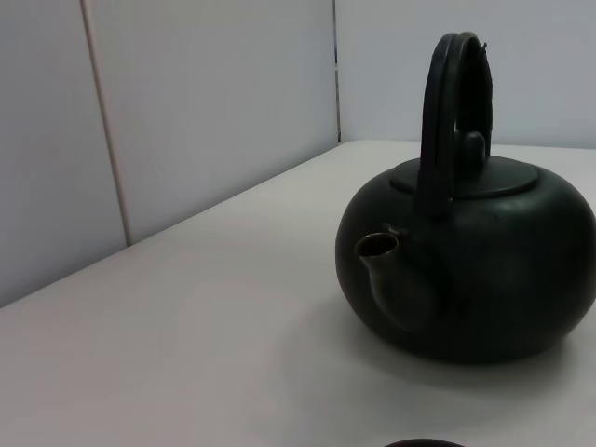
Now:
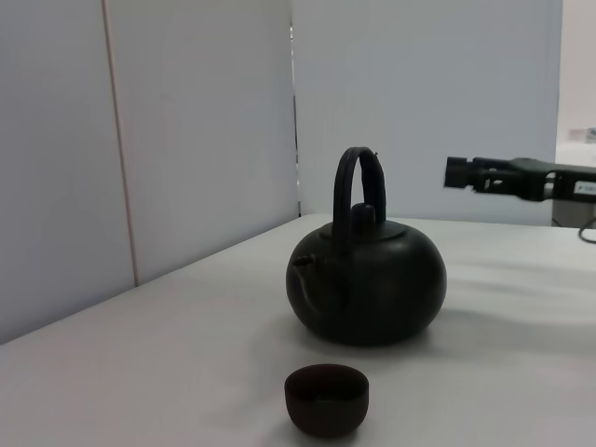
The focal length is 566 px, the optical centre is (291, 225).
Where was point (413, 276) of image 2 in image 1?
[558, 256]
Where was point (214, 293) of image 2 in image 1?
[230, 259]
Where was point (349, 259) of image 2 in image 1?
[448, 229]
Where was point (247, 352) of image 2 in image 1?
[277, 368]
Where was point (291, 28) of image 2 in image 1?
out of view
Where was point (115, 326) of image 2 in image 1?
[88, 313]
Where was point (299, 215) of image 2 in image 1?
[339, 141]
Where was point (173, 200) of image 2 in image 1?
[173, 129]
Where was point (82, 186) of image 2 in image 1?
[36, 111]
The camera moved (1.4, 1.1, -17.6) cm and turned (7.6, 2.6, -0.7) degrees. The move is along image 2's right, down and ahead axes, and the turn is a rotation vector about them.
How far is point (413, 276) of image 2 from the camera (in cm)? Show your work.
In image 1: (558, 256)
Lens distortion: small
Without the rotation = (558, 256) rotated by (-7.6, -2.6, 0.7) degrees = (530, 334)
Parallax in x = 530 - 413 = 117 px
Pixels from centre = 530 - 291 = 239 px
Depth = (focal length * move right - pixels from centre * move ahead) / parallax = (566 * 1.4 - 239 * (-17.6)) / 117 = (792.4 - (-4206.4)) / 117 = 4998.8 / 117 = 42.7 cm
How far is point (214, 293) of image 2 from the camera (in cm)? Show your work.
In image 1: (230, 259)
Lens distortion: small
Without the rotation = (230, 259) rotated by (-7.6, -2.6, 0.7) degrees = (202, 335)
Parallax in y = 335 - 293 = 42 px
Pixels from centre = 335 - 225 = 110 px
Depth = (focal length * move down - pixels from centre * move ahead) / parallax = (566 * 1.1 - 110 * (-17.6)) / 42 = (622.6 - (-1936)) / 42 = 2558.6 / 42 = 60.9 cm
